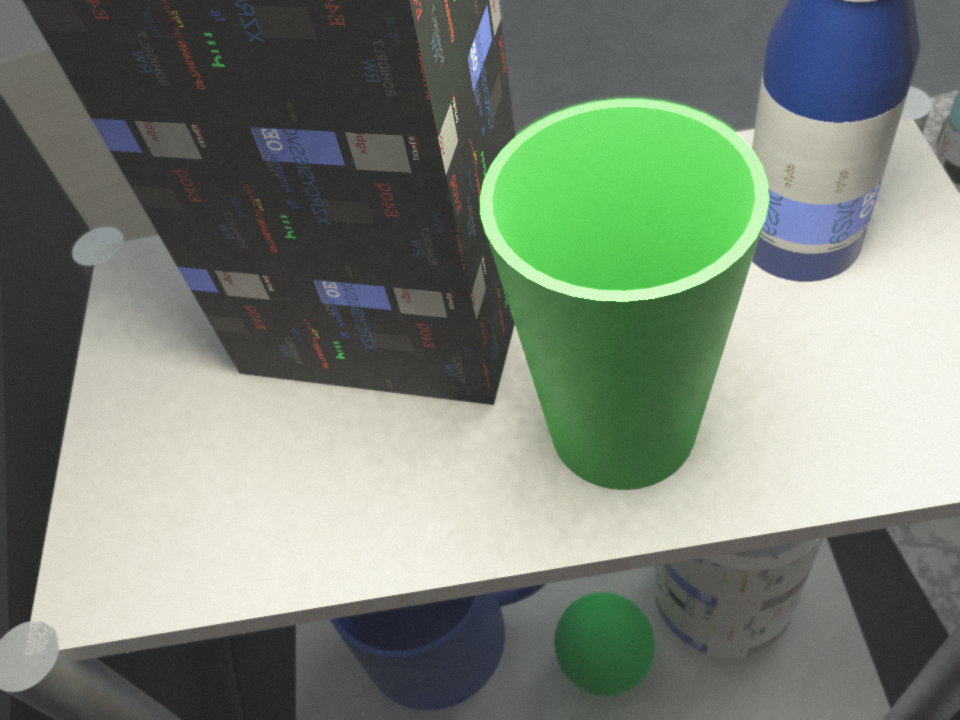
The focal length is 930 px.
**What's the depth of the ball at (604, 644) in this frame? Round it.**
Approximately 50 cm.

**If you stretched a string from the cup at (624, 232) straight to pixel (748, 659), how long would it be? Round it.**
Approximately 36 cm.

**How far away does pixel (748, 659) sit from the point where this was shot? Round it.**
Approximately 54 cm.

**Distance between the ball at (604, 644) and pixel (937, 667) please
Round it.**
Approximately 16 cm.

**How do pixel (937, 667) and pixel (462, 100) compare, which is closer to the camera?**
Pixel (462, 100).

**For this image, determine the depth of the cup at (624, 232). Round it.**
Approximately 27 cm.

